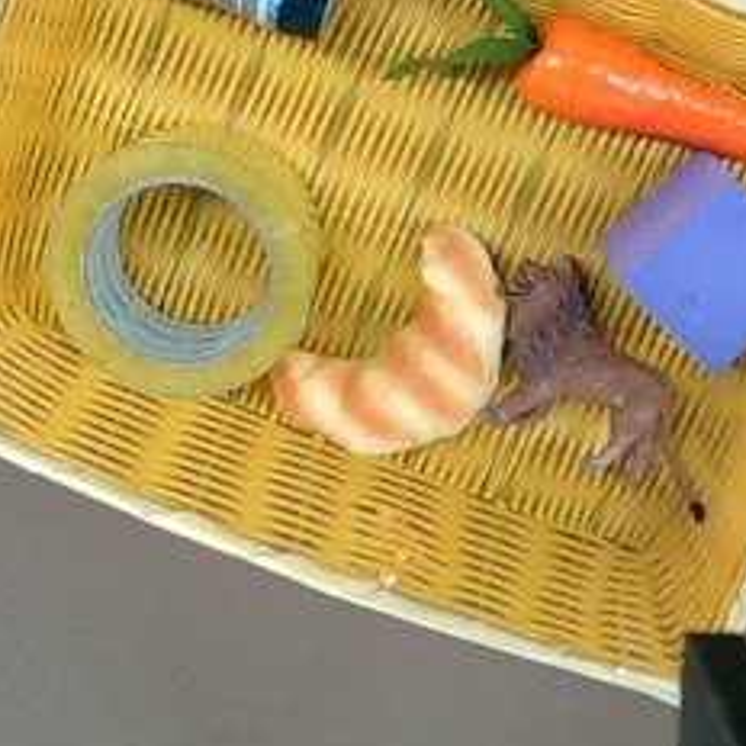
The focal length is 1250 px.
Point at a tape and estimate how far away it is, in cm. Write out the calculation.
Position in the image: (162, 355)
Edges: (46, 260), (316, 260)
Apparent size = 316 - 46 = 270 px
Physical size ≈ 11.2 cm
Depth = focal length * physical size / apparent size = 1250 * 11.2 / 270 = 51.9 cm
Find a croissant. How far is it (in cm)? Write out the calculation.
Position in the image: (384, 403)
Edges: (325, 434), (497, 285)
Apparent size = sqrt((497 - 325)^2 + (434 - 285)^2) = 228 px
Physical size ≈ 10.2 cm
Depth = focal length * physical size / apparent size = 1250 * 10.2 / 228 = 55.9 cm
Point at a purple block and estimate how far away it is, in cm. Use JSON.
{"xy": [699, 252], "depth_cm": 49.1}
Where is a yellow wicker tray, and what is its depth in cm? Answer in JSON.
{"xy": [483, 538], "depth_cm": 56.6}
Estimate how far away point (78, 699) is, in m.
0.614
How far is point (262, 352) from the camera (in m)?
0.522
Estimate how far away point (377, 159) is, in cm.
55.4
